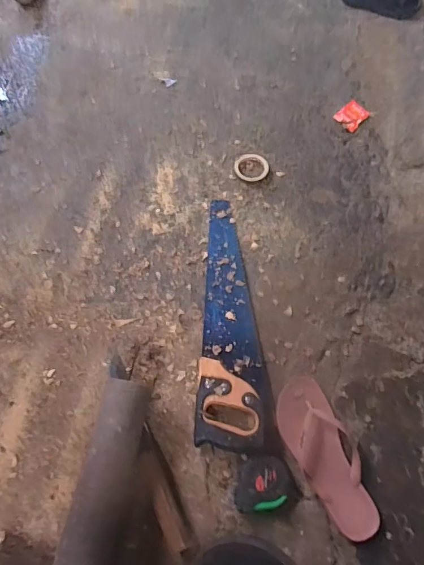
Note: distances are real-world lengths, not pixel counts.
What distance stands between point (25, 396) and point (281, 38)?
94.3cm

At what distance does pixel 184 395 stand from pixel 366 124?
665 mm

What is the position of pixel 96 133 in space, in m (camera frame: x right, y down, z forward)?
(-0.250, -0.324, 0.901)

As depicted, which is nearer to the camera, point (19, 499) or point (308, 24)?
point (19, 499)

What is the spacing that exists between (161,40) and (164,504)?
991 mm

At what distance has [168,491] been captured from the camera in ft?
2.004

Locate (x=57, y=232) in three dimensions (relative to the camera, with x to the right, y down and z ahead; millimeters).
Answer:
(-300, -98, 810)

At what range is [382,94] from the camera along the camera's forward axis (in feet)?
2.945

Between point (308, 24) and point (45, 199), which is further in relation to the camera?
point (308, 24)

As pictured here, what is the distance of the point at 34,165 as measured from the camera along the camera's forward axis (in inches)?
34.72

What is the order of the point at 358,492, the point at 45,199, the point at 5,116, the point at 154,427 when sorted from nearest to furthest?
the point at 358,492
the point at 154,427
the point at 45,199
the point at 5,116

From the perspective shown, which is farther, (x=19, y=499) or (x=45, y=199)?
(x=45, y=199)

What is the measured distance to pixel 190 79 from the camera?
3.126ft

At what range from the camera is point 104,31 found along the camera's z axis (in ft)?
3.335

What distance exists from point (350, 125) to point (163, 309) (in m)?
0.550

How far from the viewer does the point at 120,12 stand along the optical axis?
3.402 feet

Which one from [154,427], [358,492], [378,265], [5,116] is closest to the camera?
[358,492]

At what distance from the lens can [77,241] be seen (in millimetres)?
802

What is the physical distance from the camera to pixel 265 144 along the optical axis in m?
0.878

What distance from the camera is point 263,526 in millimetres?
596

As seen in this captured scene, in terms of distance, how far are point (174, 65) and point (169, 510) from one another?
91.7cm

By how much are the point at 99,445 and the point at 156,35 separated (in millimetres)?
931

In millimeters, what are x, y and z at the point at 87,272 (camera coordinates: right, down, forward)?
(-233, -20, 781)
